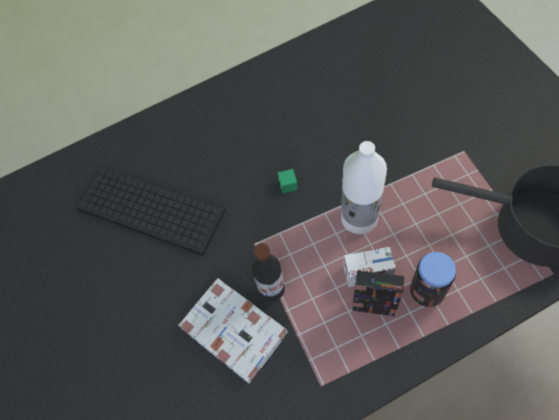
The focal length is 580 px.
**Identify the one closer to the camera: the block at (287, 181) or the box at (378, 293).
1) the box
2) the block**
1) the box

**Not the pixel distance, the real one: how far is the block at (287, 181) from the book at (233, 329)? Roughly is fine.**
0.4 m

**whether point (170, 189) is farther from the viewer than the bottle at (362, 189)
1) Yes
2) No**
1) Yes

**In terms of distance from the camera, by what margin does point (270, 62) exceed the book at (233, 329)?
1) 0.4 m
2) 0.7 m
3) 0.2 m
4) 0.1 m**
1) 0.4 m

